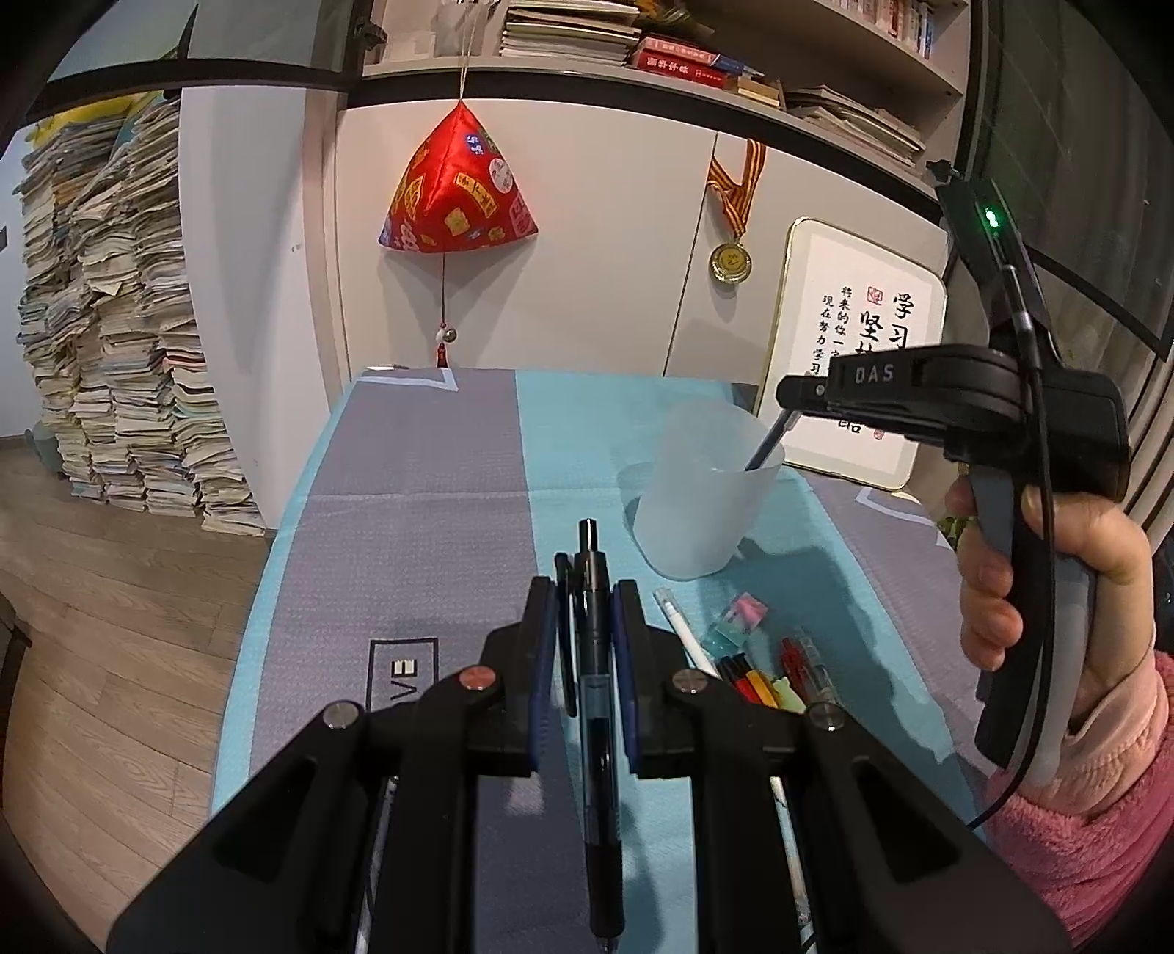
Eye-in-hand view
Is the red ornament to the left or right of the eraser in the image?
left
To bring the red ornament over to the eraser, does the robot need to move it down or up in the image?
down
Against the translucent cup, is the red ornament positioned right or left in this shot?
left
